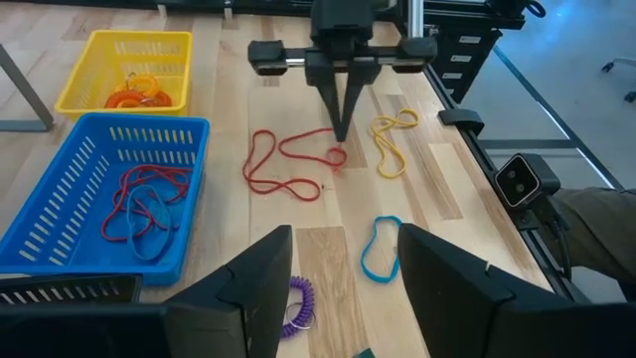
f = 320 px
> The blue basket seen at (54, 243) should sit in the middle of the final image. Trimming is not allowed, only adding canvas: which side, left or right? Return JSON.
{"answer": "left"}
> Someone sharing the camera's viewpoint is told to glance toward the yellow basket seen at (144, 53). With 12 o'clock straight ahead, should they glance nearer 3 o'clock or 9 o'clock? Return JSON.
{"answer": "9 o'clock"}
